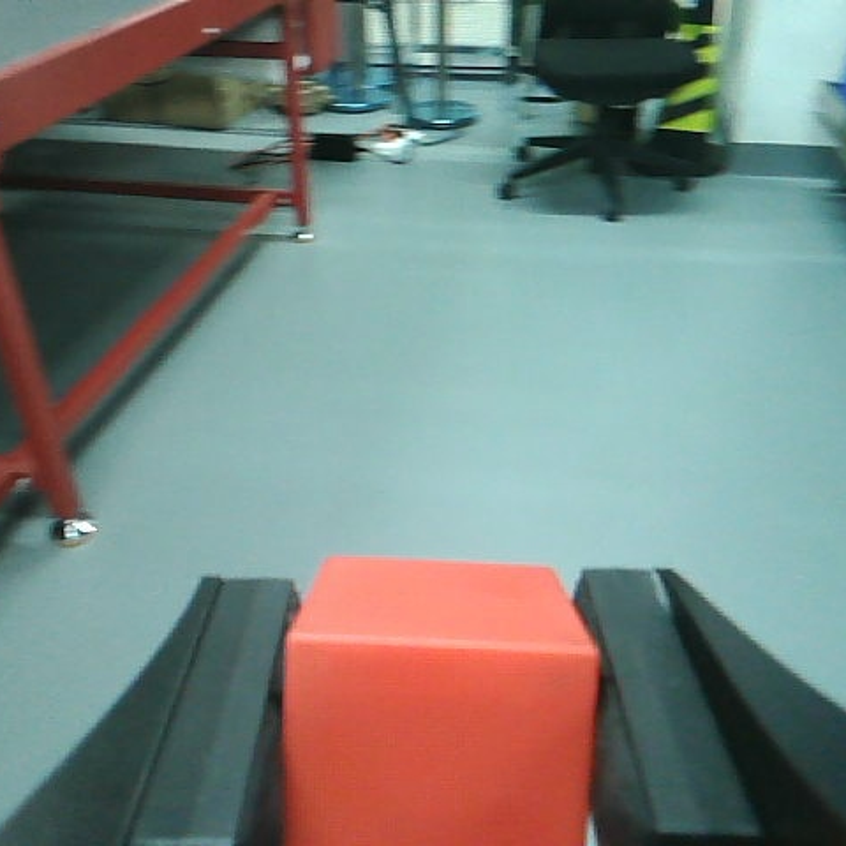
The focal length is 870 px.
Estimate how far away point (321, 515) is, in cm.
162.9
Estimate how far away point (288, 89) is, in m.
2.420
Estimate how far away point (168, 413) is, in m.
1.924
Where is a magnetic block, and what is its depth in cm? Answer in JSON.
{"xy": [445, 677], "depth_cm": 9.4}
